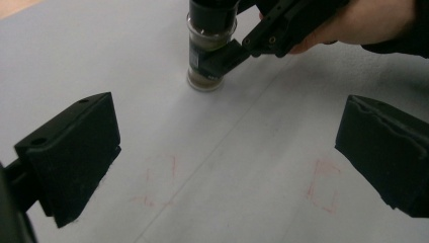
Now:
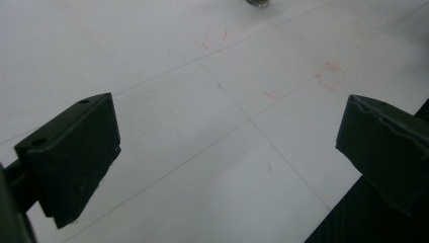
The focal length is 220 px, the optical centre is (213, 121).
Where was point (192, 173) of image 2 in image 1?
out of view
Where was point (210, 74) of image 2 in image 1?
out of view
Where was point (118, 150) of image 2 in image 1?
on the gripper
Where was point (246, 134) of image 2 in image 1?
out of view
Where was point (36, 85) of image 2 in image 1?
out of view
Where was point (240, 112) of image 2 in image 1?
out of view
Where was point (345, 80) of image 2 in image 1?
[345, 182]
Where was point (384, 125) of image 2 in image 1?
on the gripper
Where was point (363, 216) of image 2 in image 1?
out of view
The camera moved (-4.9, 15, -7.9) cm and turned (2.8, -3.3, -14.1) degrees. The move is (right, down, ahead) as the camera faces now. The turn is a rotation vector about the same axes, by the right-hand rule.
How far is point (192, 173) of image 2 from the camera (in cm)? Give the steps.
In image 1: out of view, so can't triangulate
Estimated depth ≈ 18.2 cm
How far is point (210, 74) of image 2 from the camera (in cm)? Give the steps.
In image 1: out of view, so can't triangulate
Estimated depth ≈ 23.9 cm
